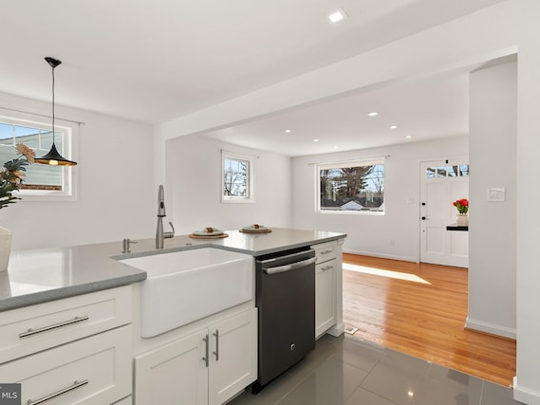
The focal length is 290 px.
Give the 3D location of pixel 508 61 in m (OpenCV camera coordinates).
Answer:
(1.64, -0.98, 2.07)

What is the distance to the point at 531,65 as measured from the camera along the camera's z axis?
1768 mm

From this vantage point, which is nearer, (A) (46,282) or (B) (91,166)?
(A) (46,282)

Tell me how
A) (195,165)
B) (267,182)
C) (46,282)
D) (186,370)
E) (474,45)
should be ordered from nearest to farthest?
(46,282)
(186,370)
(474,45)
(195,165)
(267,182)

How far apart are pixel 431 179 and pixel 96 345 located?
20.1 feet

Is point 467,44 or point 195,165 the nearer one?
point 467,44

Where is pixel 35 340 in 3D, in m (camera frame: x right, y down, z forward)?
(-0.81, 0.48, 0.97)

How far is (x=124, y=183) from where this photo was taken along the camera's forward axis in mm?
4350

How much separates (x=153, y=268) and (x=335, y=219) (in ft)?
19.0

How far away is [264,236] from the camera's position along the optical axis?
8.28 feet

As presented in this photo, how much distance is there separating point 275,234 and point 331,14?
68.7 inches

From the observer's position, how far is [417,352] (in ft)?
7.81

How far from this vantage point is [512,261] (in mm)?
2567

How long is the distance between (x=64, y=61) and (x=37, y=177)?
1.80 metres

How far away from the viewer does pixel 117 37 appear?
2228 millimetres

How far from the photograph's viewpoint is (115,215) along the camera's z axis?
4.23 m

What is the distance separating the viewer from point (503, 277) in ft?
8.61

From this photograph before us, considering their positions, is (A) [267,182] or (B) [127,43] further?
(A) [267,182]

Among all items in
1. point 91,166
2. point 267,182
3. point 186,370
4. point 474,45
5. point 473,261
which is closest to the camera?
point 186,370

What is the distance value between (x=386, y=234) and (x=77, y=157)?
5864 mm

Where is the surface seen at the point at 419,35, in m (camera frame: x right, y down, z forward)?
(1.11, -1.24, 2.20)

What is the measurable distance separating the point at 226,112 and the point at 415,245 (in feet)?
15.2

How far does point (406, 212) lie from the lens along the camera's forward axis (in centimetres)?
611
